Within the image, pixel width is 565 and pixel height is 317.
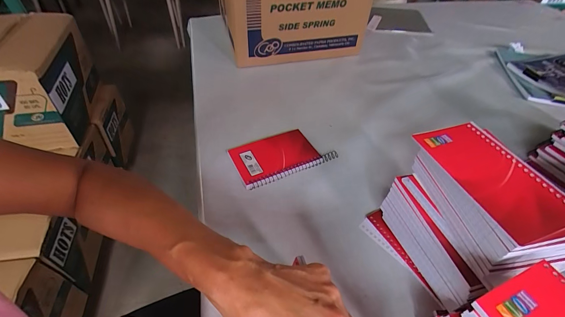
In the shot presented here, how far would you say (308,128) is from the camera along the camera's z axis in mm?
511

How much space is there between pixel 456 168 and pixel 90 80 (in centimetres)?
136.5

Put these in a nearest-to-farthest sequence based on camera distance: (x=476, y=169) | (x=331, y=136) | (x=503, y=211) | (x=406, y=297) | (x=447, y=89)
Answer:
(x=503, y=211), (x=476, y=169), (x=406, y=297), (x=331, y=136), (x=447, y=89)

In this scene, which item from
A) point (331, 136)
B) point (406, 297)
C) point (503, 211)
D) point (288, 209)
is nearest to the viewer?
point (503, 211)

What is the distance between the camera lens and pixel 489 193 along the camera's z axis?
0.246 m

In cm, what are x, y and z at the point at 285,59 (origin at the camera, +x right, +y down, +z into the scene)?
(0.6, -23.1, 66.9)

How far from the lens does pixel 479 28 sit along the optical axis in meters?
1.052

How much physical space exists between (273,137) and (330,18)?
329mm

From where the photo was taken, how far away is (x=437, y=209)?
0.971 ft

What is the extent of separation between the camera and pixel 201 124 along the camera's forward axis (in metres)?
0.520

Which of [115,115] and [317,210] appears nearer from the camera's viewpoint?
[317,210]

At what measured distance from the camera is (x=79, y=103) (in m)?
1.084

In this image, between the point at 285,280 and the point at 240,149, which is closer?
the point at 285,280

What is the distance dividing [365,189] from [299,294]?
0.250 metres

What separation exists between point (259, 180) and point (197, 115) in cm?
20.3

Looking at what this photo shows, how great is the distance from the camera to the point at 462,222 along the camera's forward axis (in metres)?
0.267

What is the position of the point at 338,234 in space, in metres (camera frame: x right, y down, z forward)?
(0.073, 0.100, 0.374)

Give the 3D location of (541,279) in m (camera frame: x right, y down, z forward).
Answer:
(0.189, 0.089, 0.209)

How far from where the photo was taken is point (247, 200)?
0.402 meters

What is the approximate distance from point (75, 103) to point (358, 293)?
117.6 centimetres

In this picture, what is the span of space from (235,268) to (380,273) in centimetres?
20.0

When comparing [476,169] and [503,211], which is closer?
[503,211]

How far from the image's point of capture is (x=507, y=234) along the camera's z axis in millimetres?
227
